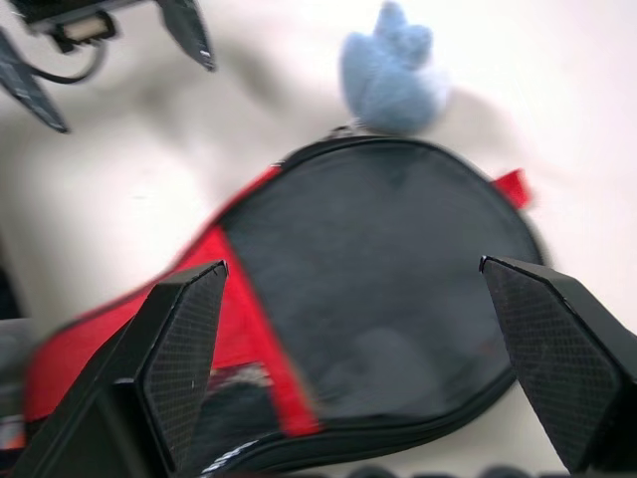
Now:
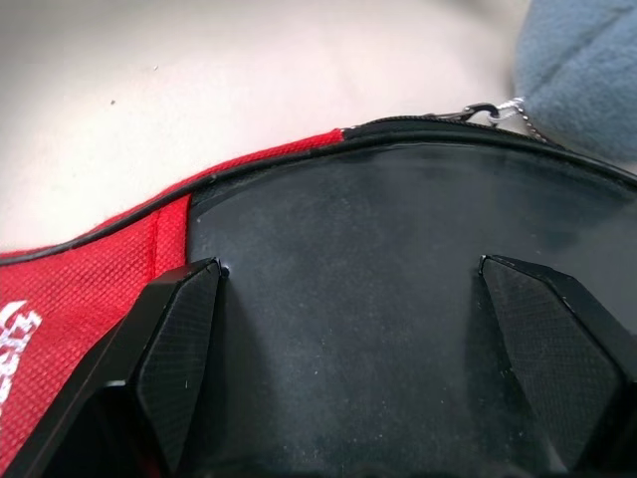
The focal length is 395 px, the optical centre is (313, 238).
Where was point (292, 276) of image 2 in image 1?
[264, 262]
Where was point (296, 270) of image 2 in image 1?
[265, 259]
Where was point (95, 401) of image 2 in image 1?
on the gripper
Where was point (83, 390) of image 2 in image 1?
on the gripper
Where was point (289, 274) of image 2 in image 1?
[263, 262]
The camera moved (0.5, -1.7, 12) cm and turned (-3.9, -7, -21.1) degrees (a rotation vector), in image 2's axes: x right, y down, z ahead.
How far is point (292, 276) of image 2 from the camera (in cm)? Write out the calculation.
Same point in image 1: (264, 262)
Lens distortion: small
Corrected for the turn = (264, 262) rotated by (3.9, 7, 21.1) degrees = (311, 225)
Shift in y = 225 - 276 = -51 px
Pixels from centre = 225 - 238 = -13 px
Depth = (focal length × move down - pixels from centre × move ahead) / shift = (395 × (-1.7) - (-13) × 12) / (-51) = (-671.5 - (-156)) / (-51) = -515.5 / (-51) = 10.1 cm
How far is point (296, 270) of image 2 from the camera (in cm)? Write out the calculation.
Same point in image 1: (265, 259)
Lens distortion: small
Corrected for the turn = (265, 259) rotated by (3.9, 7, 21.1) degrees = (313, 223)
Shift in y = 223 - 270 = -47 px
Pixels from centre = 223 - 238 = -15 px
Depth = (focal length × move down - pixels from centre × move ahead) / shift = (395 × (-1.7) - (-15) × 12) / (-47) = (-671.5 - (-180)) / (-47) = -491.5 / (-47) = 10.5 cm
